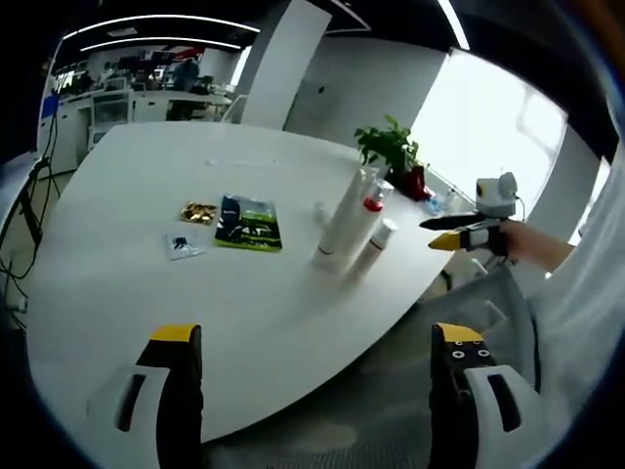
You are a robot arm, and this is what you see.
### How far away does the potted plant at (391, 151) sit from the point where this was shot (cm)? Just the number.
94.9

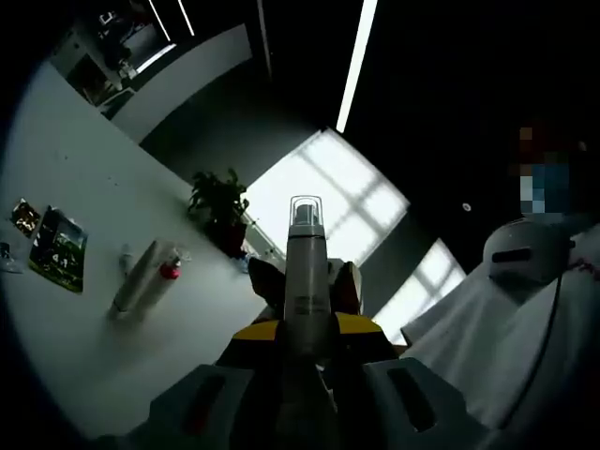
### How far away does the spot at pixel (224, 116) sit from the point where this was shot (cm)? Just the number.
272.9

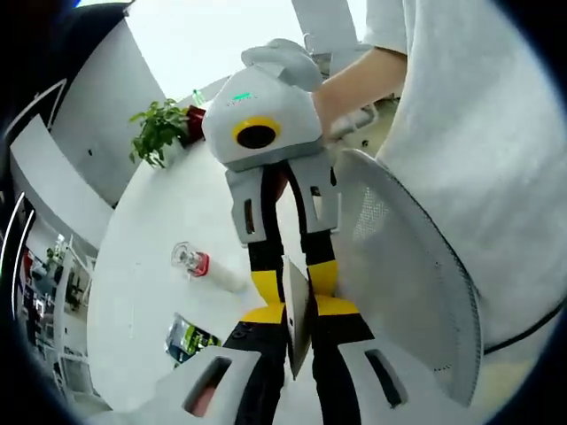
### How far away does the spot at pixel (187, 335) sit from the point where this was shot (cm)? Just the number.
31.1

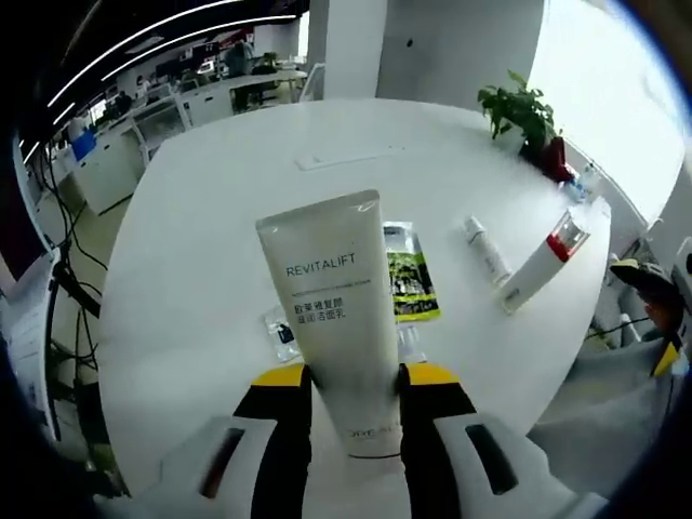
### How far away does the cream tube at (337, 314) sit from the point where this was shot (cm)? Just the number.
8.2

